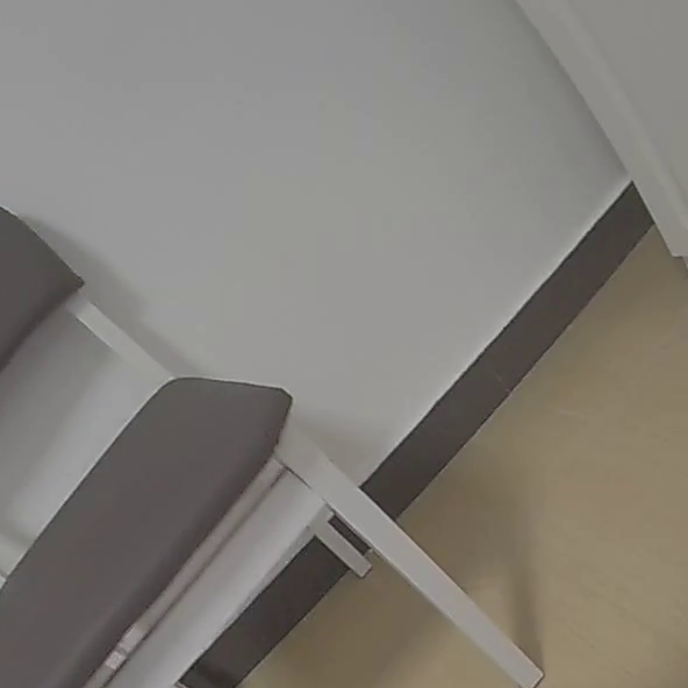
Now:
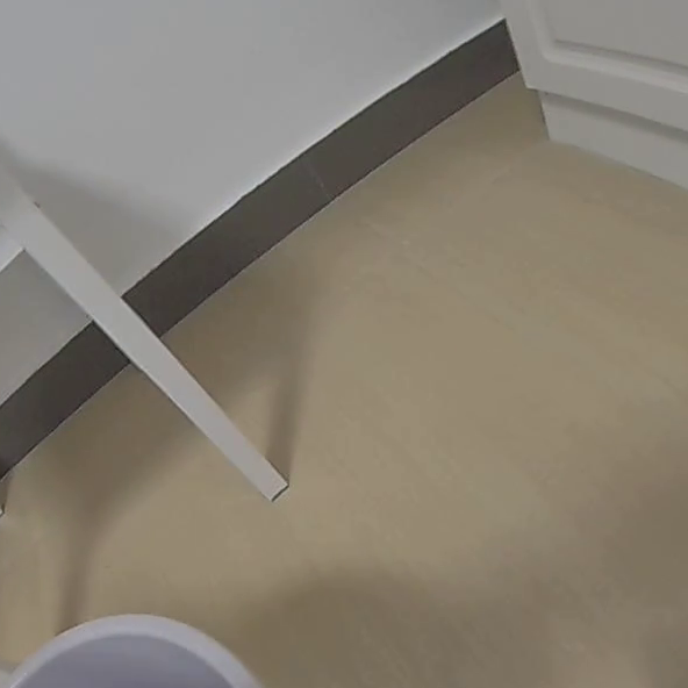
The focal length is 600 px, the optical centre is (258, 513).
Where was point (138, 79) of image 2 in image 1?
[331, 314]
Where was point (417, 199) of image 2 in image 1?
[594, 377]
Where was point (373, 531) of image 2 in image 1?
out of view
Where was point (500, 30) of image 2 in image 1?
[631, 199]
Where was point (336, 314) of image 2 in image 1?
[549, 502]
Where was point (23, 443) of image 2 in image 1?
[251, 656]
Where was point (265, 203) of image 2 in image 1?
[454, 406]
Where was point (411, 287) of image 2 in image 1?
[615, 465]
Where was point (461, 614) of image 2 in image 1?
out of view
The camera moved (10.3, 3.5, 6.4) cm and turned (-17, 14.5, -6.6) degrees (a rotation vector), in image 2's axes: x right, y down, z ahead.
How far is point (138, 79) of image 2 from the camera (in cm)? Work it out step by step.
Match in image 1: (331, 314)
Lens distortion: too large to triangulate
Depth by eye ≈ 64.6 cm
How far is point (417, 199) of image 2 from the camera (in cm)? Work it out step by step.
Match in image 1: (594, 377)
Lens distortion: too large to triangulate
Depth by eye ≈ 75.6 cm
